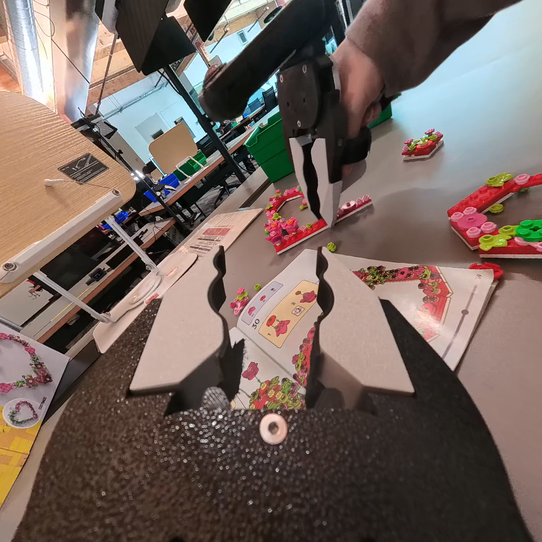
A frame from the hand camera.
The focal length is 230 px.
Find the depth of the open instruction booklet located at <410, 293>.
163 millimetres.
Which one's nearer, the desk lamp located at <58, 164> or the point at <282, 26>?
The point at <282, 26>.
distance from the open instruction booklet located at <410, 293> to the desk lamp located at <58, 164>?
547 millimetres.
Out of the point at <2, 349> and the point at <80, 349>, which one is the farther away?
The point at <80, 349>.
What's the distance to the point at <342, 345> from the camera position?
73 millimetres.
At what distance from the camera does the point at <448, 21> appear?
173 millimetres.
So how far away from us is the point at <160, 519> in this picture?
38 millimetres.
